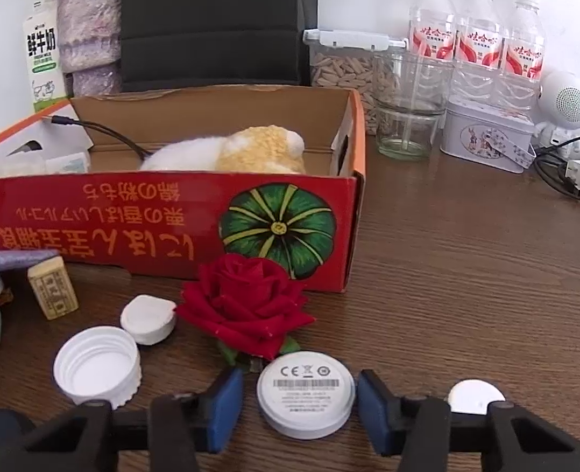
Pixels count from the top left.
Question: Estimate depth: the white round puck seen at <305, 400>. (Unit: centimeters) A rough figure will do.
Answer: 15 centimeters, roughly.

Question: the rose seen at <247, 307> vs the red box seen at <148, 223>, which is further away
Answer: It's the red box.

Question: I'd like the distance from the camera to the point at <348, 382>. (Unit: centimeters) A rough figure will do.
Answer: It's 16 centimeters away.

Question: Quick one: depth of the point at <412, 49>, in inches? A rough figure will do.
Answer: It's about 18 inches away.

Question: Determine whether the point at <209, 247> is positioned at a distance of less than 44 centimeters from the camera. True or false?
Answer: True.

